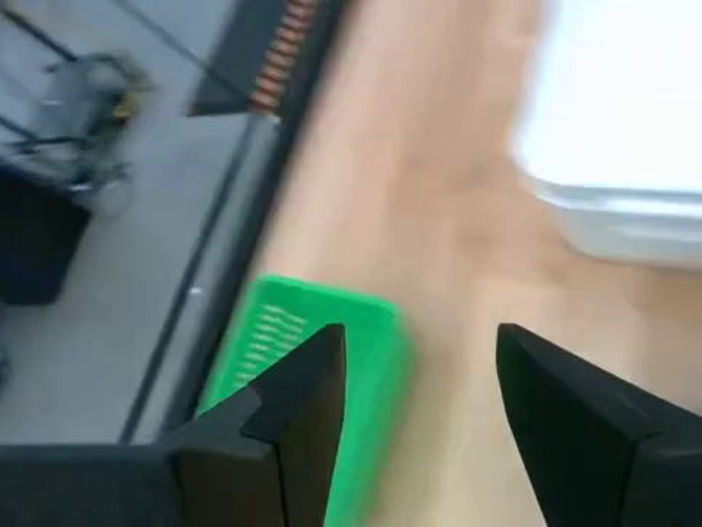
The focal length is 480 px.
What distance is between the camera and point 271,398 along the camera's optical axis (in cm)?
7.1

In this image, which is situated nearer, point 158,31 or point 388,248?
point 388,248

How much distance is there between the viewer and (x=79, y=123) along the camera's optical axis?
6.407 ft

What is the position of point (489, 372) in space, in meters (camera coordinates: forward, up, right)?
(0.285, -0.067, 0.085)

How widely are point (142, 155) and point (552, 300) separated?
7.112ft

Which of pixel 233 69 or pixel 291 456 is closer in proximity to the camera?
pixel 291 456

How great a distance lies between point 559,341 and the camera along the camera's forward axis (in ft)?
0.893

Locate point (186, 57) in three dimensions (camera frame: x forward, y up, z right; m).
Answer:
(2.300, 0.979, -0.780)

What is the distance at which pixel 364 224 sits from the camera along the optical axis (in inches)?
14.83

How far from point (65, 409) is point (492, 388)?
185.7 cm

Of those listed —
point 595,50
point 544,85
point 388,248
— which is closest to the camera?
point 544,85

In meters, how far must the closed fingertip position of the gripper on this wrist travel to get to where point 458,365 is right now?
0.200

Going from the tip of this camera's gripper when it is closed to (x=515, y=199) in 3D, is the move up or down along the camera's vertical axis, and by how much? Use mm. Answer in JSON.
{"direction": "up", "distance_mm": 64}

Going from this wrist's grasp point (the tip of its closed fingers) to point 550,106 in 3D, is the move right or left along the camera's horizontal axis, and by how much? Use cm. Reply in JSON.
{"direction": "right", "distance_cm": 8.0}

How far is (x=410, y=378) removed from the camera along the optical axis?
0.307 metres

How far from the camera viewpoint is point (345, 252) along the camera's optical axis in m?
0.376

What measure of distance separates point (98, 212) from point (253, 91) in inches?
31.11

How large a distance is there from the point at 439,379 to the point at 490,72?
0.245 meters

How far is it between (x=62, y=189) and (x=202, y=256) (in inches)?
27.40

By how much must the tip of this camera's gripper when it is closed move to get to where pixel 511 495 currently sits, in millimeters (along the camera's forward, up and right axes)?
(145, -108, 72)

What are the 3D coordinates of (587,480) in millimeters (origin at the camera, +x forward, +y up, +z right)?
(67, -32, 35)

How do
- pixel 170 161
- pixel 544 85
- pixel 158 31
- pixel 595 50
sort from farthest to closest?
1. pixel 158 31
2. pixel 170 161
3. pixel 595 50
4. pixel 544 85

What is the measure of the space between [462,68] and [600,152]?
0.693 ft

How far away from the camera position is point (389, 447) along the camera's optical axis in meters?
0.291

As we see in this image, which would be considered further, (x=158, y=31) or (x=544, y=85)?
(x=158, y=31)

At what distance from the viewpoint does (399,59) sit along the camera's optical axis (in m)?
0.431

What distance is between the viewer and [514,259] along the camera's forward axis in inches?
12.02
